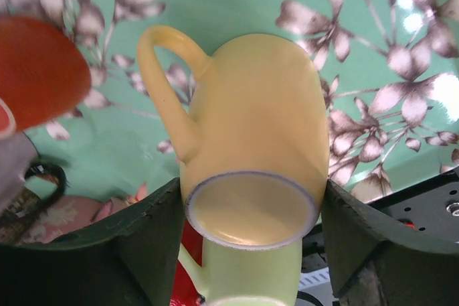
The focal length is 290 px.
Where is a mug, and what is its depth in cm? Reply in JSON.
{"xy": [242, 277], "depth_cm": 18.5}
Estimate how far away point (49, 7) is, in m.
0.17
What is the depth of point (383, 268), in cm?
7.0
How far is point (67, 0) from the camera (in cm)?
16.5
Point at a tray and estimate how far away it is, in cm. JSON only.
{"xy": [386, 36], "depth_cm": 17.1}
